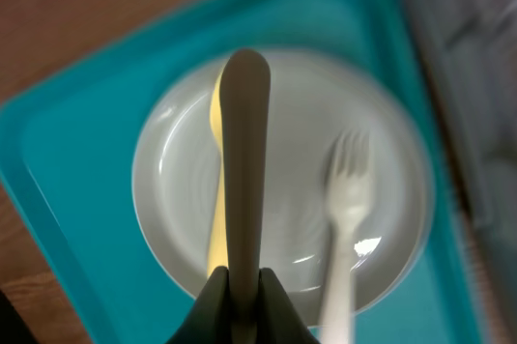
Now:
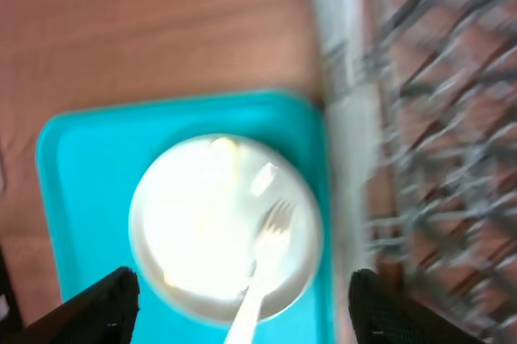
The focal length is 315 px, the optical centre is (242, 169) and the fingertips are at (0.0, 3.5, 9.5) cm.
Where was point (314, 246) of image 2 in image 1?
[418, 180]
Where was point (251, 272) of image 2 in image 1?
[328, 242]
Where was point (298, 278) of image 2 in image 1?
[400, 235]
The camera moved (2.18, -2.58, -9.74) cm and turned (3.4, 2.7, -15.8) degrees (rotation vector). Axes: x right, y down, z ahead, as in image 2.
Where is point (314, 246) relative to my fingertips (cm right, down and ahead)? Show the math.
Same point in image 1: (418, 180)
Lens distortion: small
Without the rotation = (418, 180) rotated by (-3.4, -2.7, 15.8) degrees = (389, 243)
Shift in x = 389 - 314 = 75 px
Pixels from centre = 389 - 242 = 147 px
Depth = (focal length * move right - pixels from centre * move ahead) / shift = (315 * 2.18 - 147 * (-9.74)) / 75 = (686.7 - (-1431.78)) / 75 = 2118.48 / 75 = 28.2 cm
Right of the camera = (x - centre x) * depth / focal length = (314 - 242) * 28.2 / 315 = 6.4 cm
Down from the camera = (y - centre y) * depth / focal length = (246 - 169) * 28.2 / 315 = 6.9 cm
From the fingertips = (right, down, depth) - fingertips = (6.4, 6.9, 28.2) - (0.0, 3.5, 9.5) = (6.4, 3.4, 18.7) cm
Is that point where the fingertips would close? no
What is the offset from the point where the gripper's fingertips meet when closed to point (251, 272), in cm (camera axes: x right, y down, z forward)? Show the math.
Same point in image 1: (328, 242)
Lens distortion: small
Without the rotation = (328, 242) rotated by (-3.4, -2.7, 15.8) degrees = (288, 280)
Shift in x = 288 - 251 = 37 px
Pixels from centre = 288 - 242 = 46 px
Depth = (focal length * move right - pixels from centre * move ahead) / shift = (315 * 2.18 - 46 * (-9.74)) / 37 = (686.7 - (-448.04)) / 37 = 1134.74 / 37 = 30.7 cm
Right of the camera = (x - centre x) * depth / focal length = (251 - 242) * 30.7 / 315 = 0.9 cm
Down from the camera = (y - centre y) * depth / focal length = (272 - 169) * 30.7 / 315 = 10.0 cm
From the fingertips = (right, down, depth) - fingertips = (0.9, 10.0, 30.7) - (0.0, 3.5, 9.5) = (0.9, 6.5, 21.2) cm
Is that point where the fingertips would close? no
